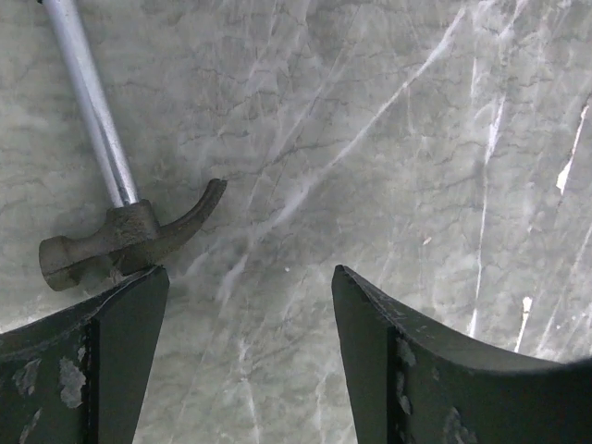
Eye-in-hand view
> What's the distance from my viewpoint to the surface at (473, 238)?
21.0 cm from the camera.
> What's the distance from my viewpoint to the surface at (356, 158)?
17.3 cm from the camera.
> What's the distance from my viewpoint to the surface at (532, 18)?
19.5 cm from the camera.
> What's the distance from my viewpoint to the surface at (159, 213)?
14.4 cm from the camera.
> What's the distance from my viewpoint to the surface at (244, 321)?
16.8 cm from the camera.
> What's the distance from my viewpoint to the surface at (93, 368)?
8.3 cm from the camera.
